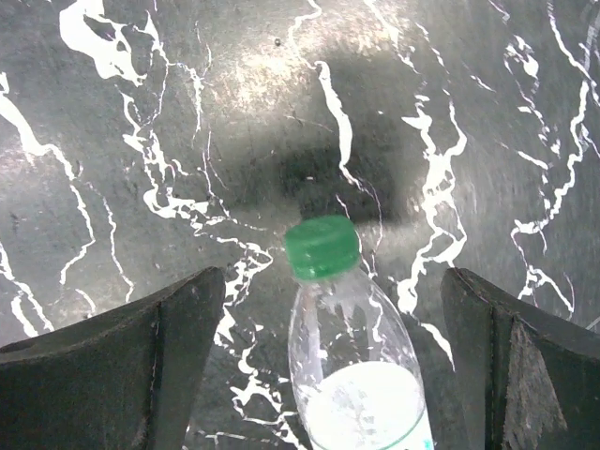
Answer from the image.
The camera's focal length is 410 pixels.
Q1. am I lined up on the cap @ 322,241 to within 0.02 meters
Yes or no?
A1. yes

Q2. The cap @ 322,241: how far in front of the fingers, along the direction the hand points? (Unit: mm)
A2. 21 millimeters ahead.

